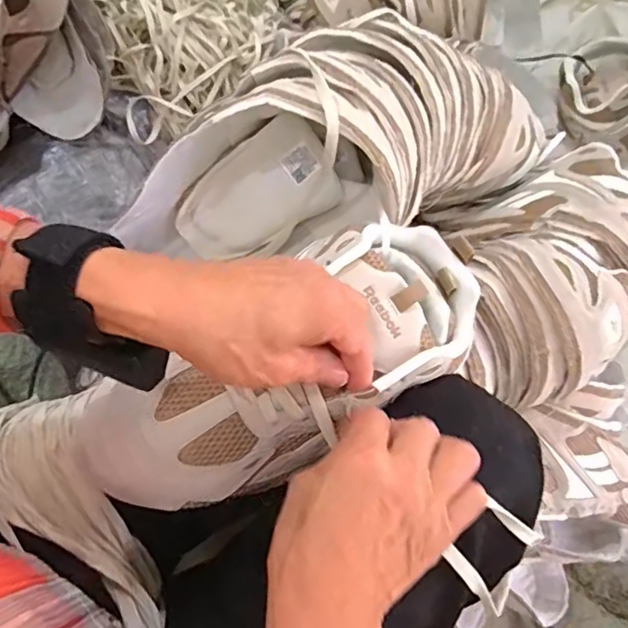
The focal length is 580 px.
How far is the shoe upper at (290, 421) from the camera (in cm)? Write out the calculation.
Opposite edges: (102, 489), (459, 260)
Real size ≈ 26.4 cm
Size in pixels = √((459 - 102)² + (489 - 260)²) = 424 px
Distance from the camera = focal length · real size / size in pixels = 580 · 26.4 / 424 = 36.1 cm
